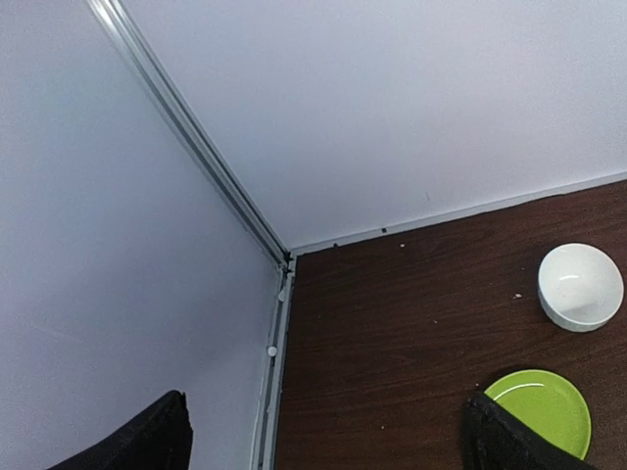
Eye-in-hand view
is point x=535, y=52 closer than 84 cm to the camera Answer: Yes.
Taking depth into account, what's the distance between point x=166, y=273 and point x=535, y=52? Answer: 58.2 cm.
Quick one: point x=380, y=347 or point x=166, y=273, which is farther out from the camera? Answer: Point x=380, y=347.
